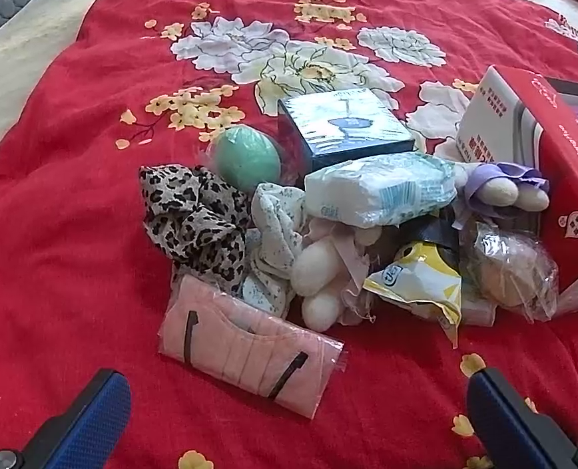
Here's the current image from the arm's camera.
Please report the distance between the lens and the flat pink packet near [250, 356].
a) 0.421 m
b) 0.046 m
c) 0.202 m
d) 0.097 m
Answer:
c
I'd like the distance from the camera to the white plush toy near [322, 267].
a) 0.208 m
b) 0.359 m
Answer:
a
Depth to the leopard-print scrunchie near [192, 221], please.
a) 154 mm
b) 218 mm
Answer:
b
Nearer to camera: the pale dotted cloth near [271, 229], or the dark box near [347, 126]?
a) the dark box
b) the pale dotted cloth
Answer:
b
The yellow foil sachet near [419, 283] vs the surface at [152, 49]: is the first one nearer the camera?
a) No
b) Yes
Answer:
b
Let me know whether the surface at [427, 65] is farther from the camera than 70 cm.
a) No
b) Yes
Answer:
a
